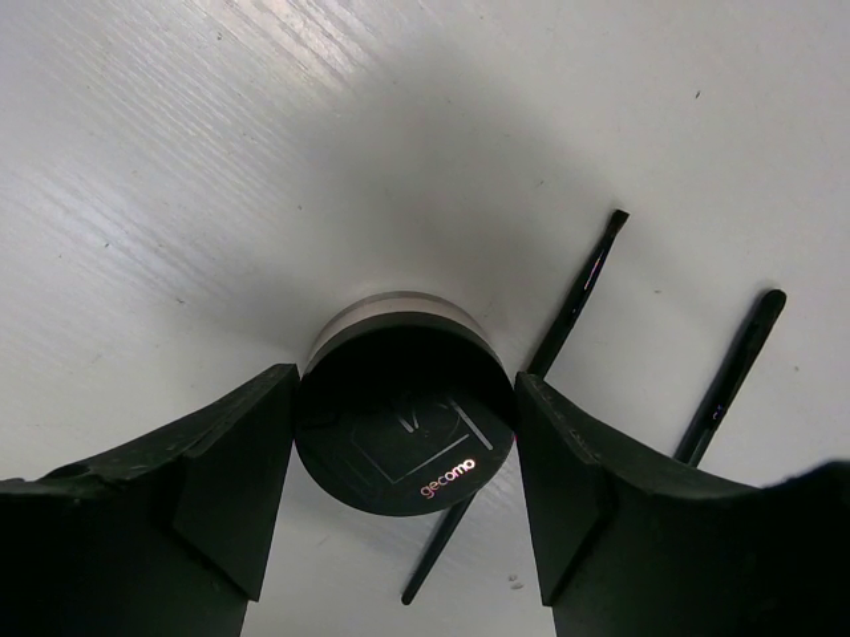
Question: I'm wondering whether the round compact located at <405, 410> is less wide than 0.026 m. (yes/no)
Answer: no

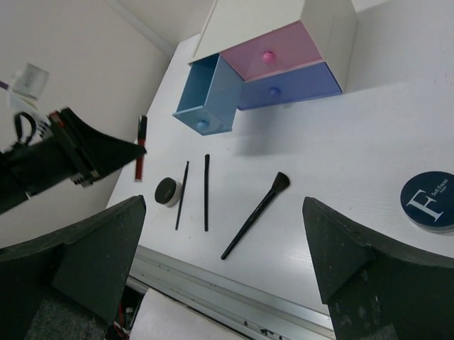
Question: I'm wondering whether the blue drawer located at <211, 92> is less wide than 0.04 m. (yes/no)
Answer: no

